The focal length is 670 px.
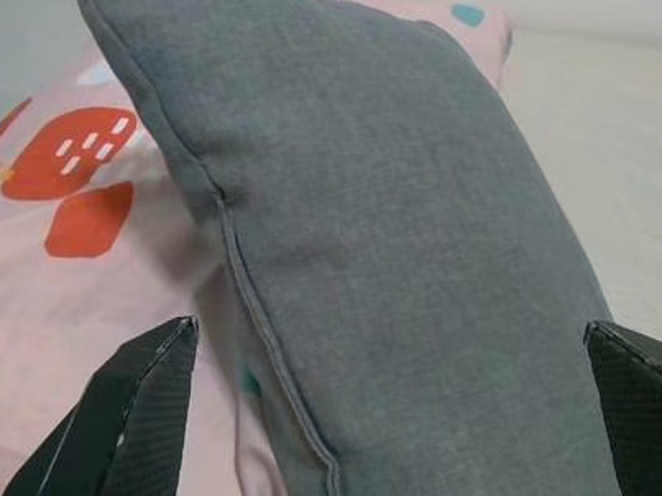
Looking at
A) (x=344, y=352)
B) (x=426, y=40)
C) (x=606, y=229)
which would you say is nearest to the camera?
(x=344, y=352)

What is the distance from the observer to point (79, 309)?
1.090 ft

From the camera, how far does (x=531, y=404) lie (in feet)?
0.849

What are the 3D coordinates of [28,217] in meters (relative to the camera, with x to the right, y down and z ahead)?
(-0.165, -0.016, 0.368)

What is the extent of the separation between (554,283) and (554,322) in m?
0.020

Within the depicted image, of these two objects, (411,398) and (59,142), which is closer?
(411,398)

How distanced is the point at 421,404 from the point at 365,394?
0.021 m

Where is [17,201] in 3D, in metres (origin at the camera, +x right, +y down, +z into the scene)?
(-0.177, -0.026, 0.382)

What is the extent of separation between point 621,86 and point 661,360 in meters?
0.829

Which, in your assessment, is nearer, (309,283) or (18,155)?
(309,283)

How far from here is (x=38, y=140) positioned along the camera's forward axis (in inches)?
16.63

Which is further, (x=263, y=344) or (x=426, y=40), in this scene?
(x=426, y=40)

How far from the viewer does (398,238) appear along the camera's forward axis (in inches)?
10.01

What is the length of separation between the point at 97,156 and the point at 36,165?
3.6 centimetres

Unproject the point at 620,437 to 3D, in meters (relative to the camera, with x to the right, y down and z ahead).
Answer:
(0.044, 0.029, 0.101)

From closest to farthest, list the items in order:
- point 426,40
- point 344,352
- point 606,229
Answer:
1. point 344,352
2. point 426,40
3. point 606,229

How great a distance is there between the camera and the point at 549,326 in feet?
0.911

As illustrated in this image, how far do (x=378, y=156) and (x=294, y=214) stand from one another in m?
0.045

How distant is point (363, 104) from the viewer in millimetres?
275

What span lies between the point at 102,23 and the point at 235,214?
0.088m

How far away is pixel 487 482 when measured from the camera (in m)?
0.242

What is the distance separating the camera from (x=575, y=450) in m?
0.263

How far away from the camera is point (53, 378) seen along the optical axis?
12.32 inches
